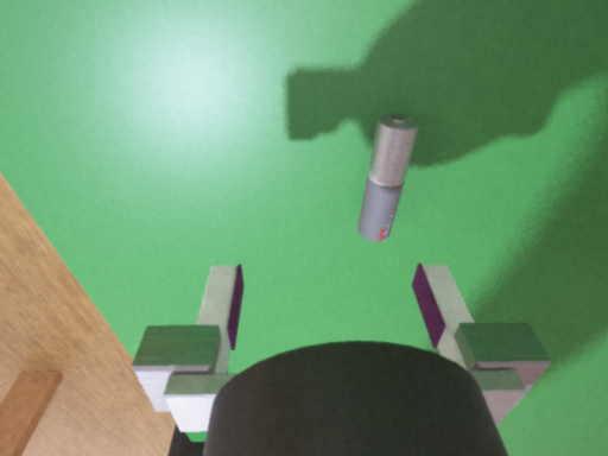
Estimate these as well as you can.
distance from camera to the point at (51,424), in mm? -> 2189 mm
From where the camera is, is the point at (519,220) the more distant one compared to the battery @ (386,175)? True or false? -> true
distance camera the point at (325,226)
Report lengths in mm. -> 211 mm
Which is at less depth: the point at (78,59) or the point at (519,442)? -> the point at (78,59)
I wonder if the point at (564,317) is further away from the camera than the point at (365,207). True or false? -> true
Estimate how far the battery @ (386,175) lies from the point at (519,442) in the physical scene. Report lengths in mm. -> 446 mm
